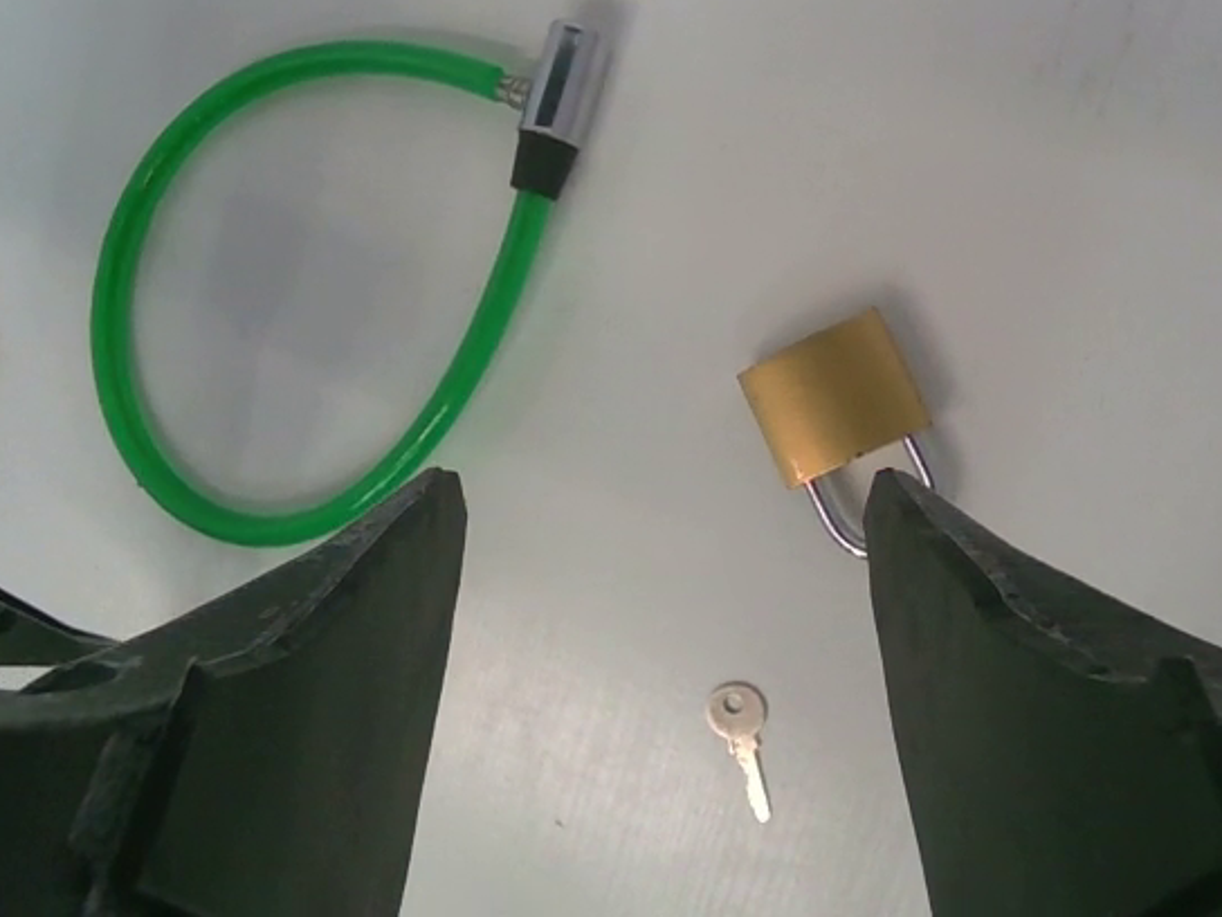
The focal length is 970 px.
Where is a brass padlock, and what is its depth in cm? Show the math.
Position in the image: (832, 389)
Endpoints: (780, 474), (922, 403)
Size in pixels = √((922 − 780)² + (474 − 403)²) = 159 px
True size ≈ 4.8 cm
Distance from the camera = focal length × true size / size in pixels = 970 × 4.8 / 159 = 29.3 cm
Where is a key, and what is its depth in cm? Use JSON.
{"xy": [737, 709], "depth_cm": 31.4}
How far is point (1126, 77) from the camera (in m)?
0.28
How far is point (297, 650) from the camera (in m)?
0.08
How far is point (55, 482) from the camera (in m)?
0.43
